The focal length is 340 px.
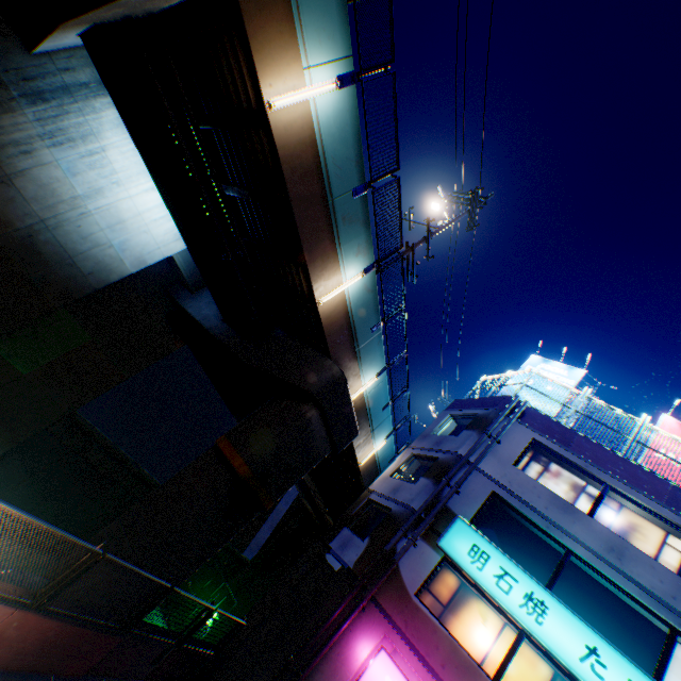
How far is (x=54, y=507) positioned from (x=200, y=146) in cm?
2135

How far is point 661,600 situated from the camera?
32.4ft

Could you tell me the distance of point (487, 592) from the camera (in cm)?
1056

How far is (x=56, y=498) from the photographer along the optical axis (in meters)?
18.9

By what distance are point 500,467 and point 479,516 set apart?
6.65 ft

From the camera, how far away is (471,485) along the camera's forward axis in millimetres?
13047

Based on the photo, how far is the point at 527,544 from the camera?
12.0 meters

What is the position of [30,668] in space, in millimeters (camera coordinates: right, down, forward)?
(-5665, 5995, 6219)

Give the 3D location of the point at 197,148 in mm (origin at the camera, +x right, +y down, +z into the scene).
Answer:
(-4016, -5389, 9555)

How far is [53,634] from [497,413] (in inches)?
601

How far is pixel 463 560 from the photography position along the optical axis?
11.3 metres

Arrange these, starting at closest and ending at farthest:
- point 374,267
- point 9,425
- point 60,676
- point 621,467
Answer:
point 60,676 < point 374,267 < point 621,467 < point 9,425

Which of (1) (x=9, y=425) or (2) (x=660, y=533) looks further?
(1) (x=9, y=425)

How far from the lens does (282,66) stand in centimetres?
691

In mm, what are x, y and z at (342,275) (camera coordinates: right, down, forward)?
(50, -2037, 10602)

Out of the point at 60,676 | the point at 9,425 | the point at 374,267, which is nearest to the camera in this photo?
the point at 60,676

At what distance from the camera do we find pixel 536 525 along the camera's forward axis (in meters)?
11.9

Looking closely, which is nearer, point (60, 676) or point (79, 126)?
point (60, 676)

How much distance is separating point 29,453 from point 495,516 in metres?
21.8

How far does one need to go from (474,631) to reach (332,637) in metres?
4.37

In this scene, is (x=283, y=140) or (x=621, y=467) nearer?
(x=283, y=140)

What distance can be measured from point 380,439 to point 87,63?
18.8 metres

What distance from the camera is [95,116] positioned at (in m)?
11.8
